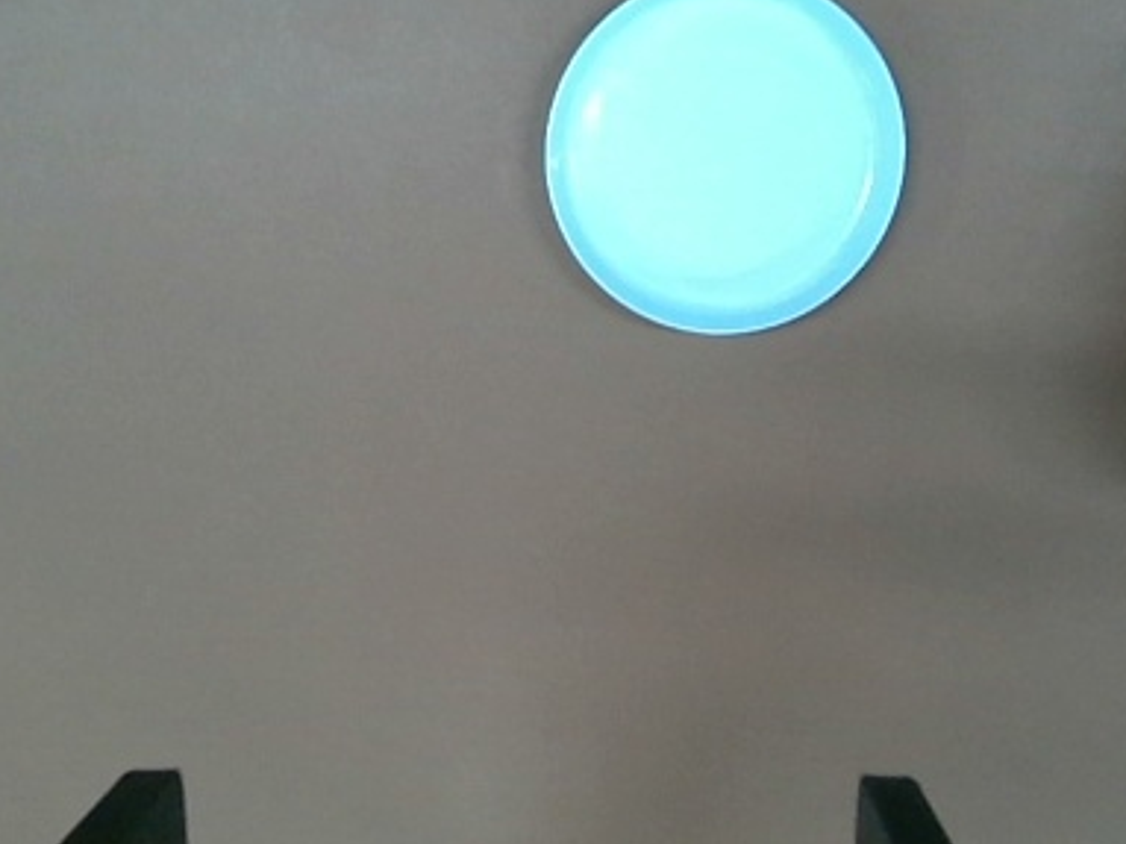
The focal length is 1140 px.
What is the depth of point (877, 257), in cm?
61.6
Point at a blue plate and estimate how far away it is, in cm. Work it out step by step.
Pixel: (730, 139)
Edges: (597, 280), (855, 22)
Size in the image = sqrt((855 - 597)**2 + (280 - 22)**2) = 365 px
True size ~ 18.6 cm
Depth = focal length * true size / size in the image = 1140 * 18.6 / 365 = 58.1 cm
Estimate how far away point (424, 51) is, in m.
0.606
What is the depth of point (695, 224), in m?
0.612
